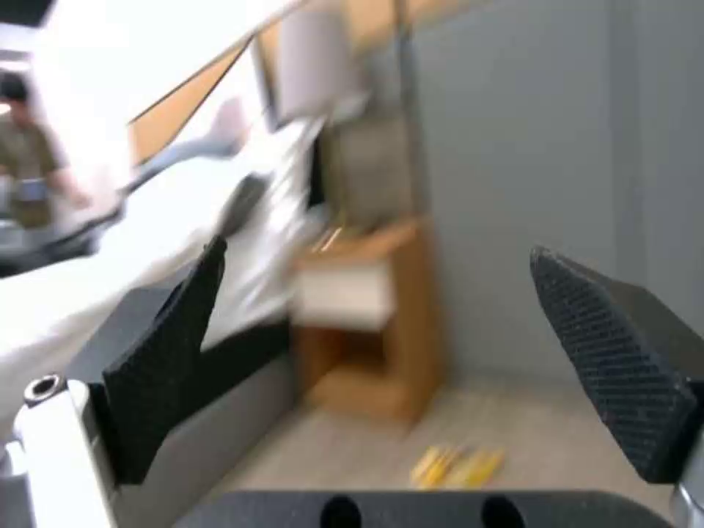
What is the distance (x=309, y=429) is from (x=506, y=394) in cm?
62.8

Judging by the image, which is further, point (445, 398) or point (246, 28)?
point (246, 28)

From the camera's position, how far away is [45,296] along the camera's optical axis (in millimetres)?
736

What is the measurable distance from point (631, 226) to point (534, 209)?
22.3 cm

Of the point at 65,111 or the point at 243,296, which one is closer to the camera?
the point at 243,296

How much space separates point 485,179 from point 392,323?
42.7 centimetres

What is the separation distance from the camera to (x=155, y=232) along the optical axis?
939mm

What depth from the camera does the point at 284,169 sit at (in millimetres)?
1315

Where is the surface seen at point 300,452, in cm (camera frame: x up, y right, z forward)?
(-41.9, -15.6, 106.4)

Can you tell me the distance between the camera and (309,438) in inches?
43.78

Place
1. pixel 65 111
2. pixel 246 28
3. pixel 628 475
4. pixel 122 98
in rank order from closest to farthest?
pixel 628 475 < pixel 246 28 < pixel 122 98 < pixel 65 111

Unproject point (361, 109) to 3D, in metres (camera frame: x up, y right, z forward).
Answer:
(0.416, 0.033, 1.280)

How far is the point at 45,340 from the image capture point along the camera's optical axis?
0.707 metres

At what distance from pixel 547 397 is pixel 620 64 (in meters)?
0.684

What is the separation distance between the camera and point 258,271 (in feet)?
3.752

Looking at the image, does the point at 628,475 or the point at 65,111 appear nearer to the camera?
the point at 628,475

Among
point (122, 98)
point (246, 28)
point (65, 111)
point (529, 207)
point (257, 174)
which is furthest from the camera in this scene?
point (65, 111)

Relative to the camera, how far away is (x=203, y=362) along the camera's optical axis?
1.018 meters

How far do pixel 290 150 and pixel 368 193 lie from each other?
31.2 centimetres

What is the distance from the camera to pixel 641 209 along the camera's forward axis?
2.749 ft

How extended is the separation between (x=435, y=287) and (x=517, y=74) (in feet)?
1.797

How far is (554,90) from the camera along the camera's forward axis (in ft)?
2.984

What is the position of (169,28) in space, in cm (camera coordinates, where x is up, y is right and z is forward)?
(94.6, -98.2, 189.7)
